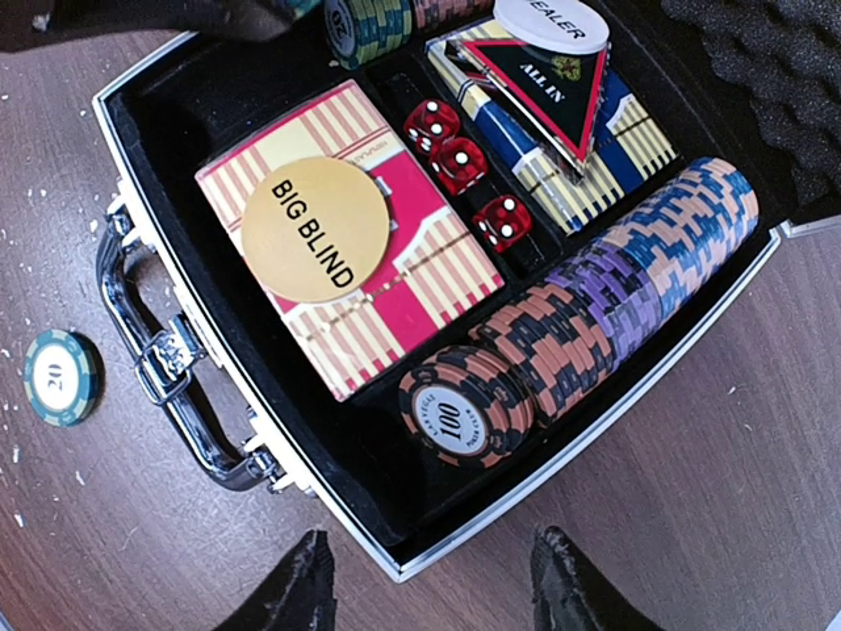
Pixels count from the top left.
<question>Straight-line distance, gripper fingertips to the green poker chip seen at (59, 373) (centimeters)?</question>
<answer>~16.0 cm</answer>
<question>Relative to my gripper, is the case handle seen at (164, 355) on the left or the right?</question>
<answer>Left</answer>
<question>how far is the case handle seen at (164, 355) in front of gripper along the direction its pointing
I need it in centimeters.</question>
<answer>~4.9 cm</answer>
